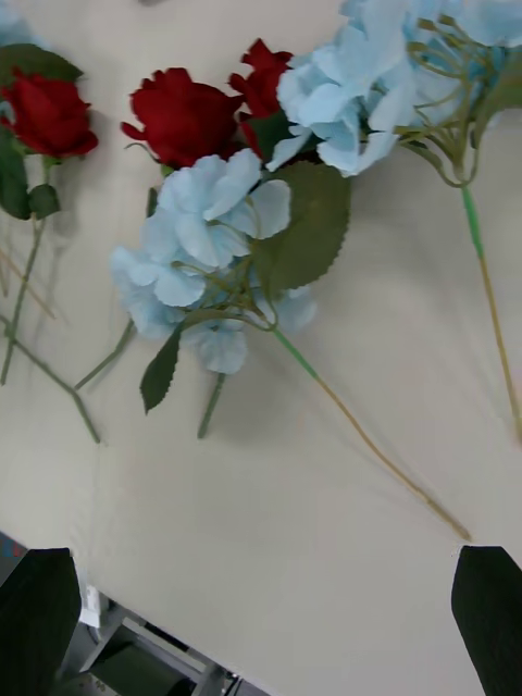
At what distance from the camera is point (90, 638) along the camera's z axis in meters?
1.561

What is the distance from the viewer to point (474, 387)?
0.933 feet

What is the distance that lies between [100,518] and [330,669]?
264 millimetres

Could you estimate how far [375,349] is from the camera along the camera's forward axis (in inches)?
12.26

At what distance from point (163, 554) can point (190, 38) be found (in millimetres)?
471

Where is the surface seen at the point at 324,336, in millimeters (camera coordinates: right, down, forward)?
(53, -10, 328)

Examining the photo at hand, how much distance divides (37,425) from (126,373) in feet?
0.505

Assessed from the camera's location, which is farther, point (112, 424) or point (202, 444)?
point (112, 424)

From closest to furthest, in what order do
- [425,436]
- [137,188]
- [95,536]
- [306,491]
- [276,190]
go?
[276,190], [425,436], [306,491], [137,188], [95,536]

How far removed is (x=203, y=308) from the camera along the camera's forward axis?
0.292 meters

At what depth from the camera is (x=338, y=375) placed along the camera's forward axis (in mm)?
326

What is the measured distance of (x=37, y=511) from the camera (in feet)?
1.646

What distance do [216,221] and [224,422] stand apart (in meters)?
0.183

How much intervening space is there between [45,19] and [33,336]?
0.328m

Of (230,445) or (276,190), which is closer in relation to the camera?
(276,190)

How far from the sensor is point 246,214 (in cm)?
26.5

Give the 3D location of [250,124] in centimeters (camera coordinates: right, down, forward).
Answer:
(-0.3, -14.3, 26.9)

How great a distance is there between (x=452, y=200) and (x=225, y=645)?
0.423 metres

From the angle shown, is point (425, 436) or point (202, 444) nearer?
point (425, 436)

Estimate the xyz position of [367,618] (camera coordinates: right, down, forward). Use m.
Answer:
(0.087, 0.211, 0.332)

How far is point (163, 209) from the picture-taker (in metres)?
0.256

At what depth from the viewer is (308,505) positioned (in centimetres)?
34.6

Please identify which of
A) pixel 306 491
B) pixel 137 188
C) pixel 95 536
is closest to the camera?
pixel 306 491
